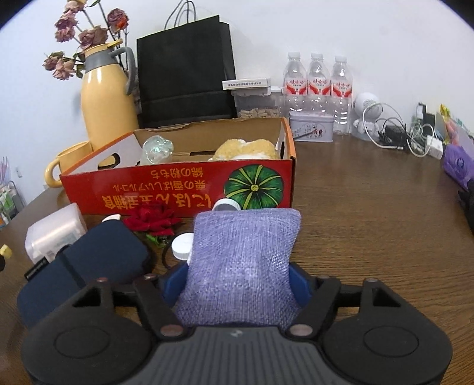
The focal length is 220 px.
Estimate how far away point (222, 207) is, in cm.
22.5
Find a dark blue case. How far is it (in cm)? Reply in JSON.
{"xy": [88, 266], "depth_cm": 14.7}
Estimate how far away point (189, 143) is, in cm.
43.5
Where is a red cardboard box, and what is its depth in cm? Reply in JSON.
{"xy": [177, 189], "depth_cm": 23.0}
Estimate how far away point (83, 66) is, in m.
0.420
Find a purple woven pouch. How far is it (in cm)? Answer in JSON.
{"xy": [245, 266], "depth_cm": 13.0}
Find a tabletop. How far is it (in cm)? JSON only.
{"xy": [370, 207], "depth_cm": 24.6}
